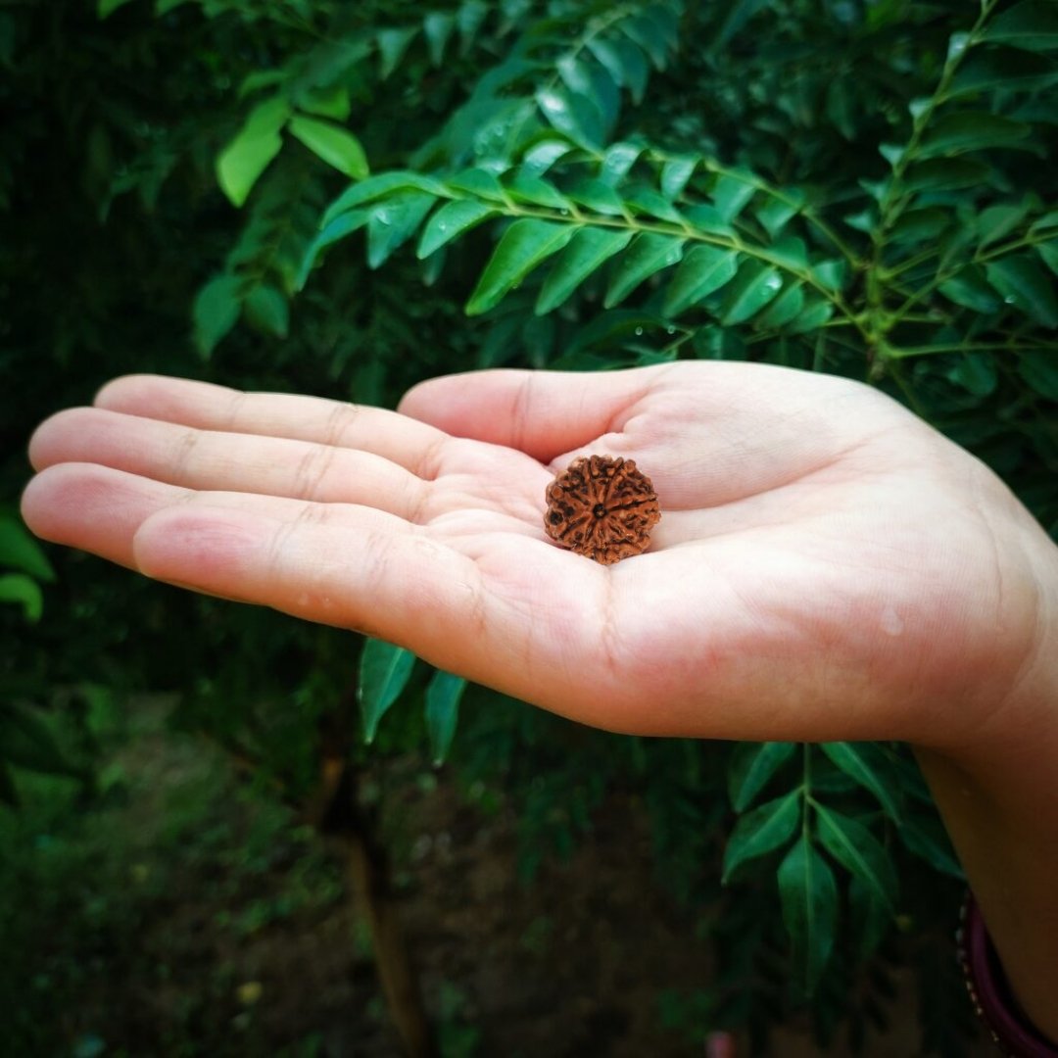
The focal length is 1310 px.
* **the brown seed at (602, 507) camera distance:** 8 inches
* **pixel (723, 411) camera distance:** 8 inches
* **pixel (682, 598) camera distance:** 7 inches
